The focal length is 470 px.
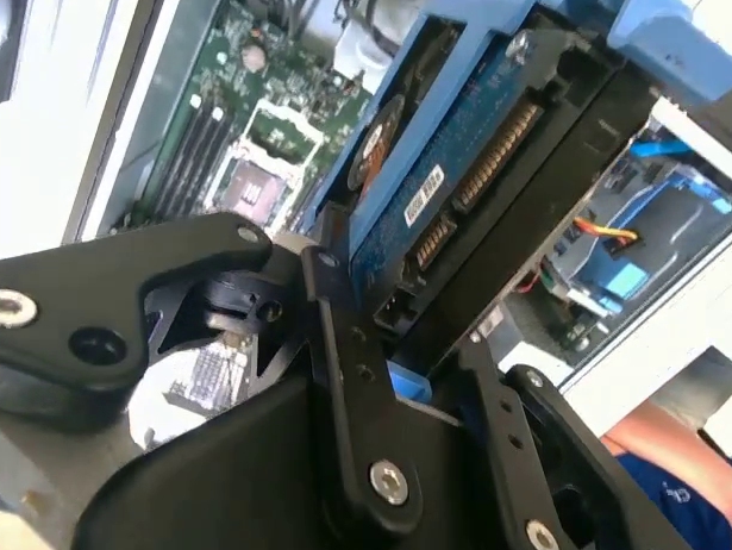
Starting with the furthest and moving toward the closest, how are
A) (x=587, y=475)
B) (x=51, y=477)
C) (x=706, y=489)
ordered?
(x=706, y=489) → (x=587, y=475) → (x=51, y=477)

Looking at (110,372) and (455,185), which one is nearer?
(110,372)

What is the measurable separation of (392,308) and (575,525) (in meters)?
0.057

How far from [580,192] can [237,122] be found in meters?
0.397

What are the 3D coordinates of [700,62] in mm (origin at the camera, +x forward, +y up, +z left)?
(74, 34, -53)

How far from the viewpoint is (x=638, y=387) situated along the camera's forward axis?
0.662 metres

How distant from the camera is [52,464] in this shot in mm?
56

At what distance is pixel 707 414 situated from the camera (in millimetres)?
1149

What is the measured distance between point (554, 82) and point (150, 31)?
253 mm

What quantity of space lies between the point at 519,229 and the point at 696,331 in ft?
2.173

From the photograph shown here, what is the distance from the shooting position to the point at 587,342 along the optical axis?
0.415 meters

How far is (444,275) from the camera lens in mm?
102

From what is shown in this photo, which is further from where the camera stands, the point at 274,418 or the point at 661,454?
the point at 661,454

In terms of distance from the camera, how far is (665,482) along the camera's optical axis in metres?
0.823

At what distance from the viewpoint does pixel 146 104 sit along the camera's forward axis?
302mm

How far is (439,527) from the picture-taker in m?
0.069

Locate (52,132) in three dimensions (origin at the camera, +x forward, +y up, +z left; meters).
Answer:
(0.453, 0.139, 0.306)

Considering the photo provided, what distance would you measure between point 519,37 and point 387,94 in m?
0.079

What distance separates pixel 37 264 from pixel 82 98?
0.460m

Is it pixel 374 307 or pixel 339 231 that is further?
pixel 339 231

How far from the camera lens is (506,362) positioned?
1.314 ft

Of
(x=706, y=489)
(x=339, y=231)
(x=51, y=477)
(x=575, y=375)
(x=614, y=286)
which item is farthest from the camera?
(x=706, y=489)

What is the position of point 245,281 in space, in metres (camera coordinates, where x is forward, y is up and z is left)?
(0.099, -0.001, 0.025)
